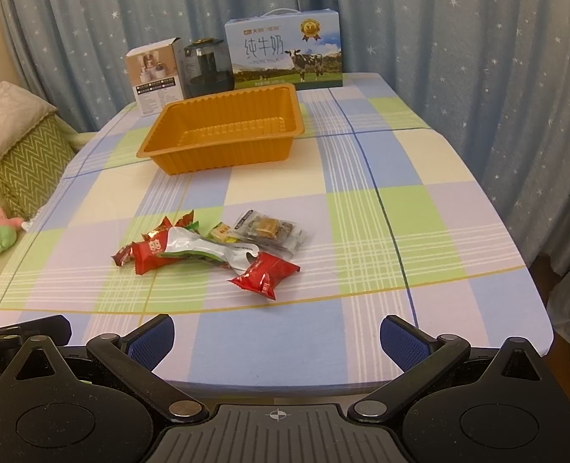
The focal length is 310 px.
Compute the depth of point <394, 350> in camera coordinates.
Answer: ~11.5 centimetres
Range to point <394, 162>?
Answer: ~48.5 centimetres
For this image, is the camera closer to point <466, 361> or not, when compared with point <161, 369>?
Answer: yes
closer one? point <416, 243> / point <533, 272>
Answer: point <416, 243>
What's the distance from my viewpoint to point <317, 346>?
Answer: ~28.2 centimetres
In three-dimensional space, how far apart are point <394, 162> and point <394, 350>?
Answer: ~42.5 centimetres
